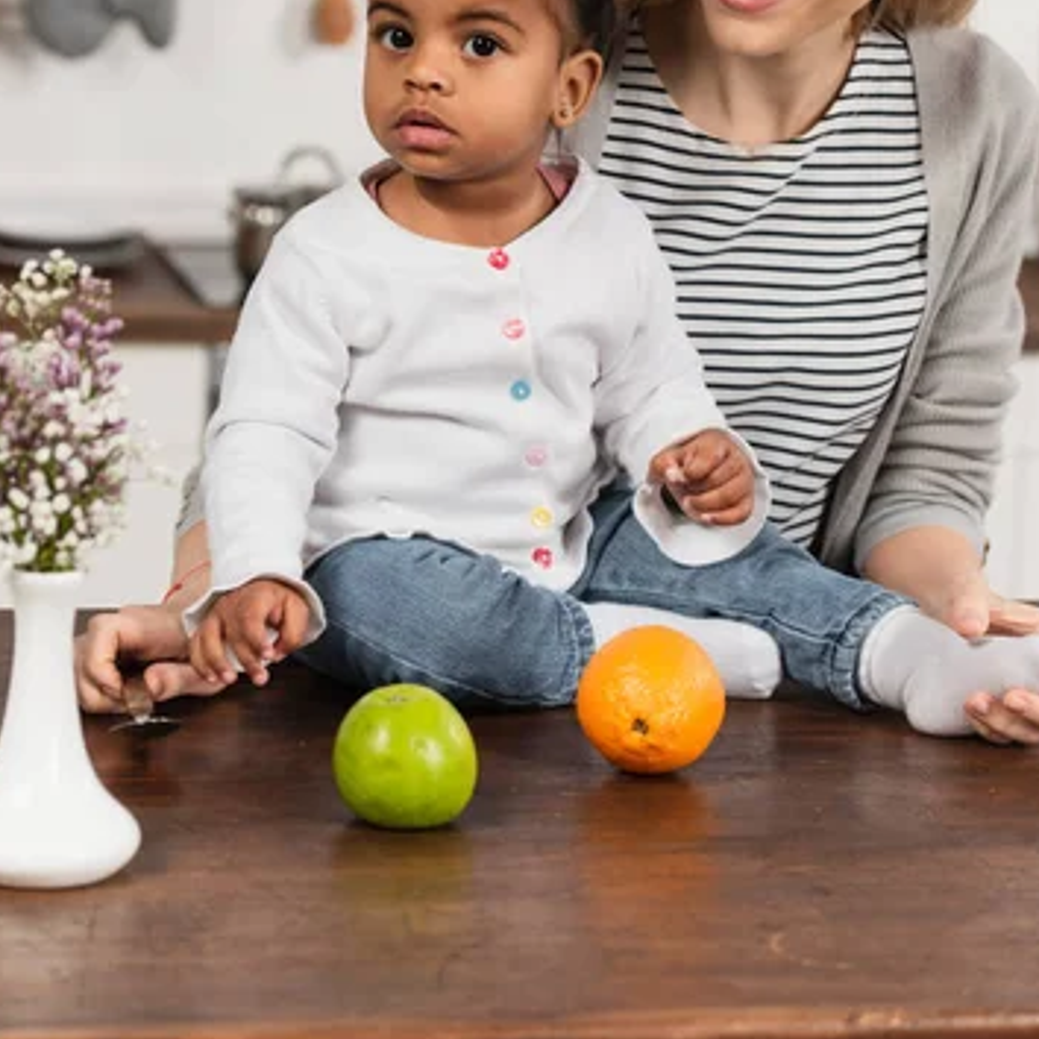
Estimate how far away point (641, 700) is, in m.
1.501
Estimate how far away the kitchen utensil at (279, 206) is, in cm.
360.4
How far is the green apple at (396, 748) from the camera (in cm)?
141.2
